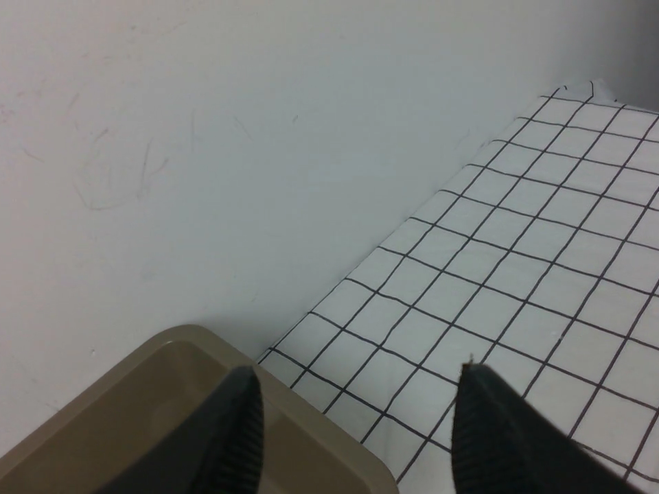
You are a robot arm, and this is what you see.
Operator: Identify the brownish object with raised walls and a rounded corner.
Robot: It is an open bin or tray.
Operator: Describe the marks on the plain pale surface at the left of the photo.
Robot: Faint scratches and scuffs
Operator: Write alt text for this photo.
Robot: A tilted view from above a gripper shows a brown bin beside a white surface with a black grid.
Operator: Depth reading at the point at [405, 225] in centimetres? A rough figure will do. Number only.
Robot: 60
Operator: Order the checkered cloth located at [589, 260] and the point at [204, 132] by distance to the camera: which is closest?
Robot: point at [204, 132]
Operator: Check which of the point at [417, 106] and the point at [191, 334] is farther from the camera.
Robot: point at [417, 106]
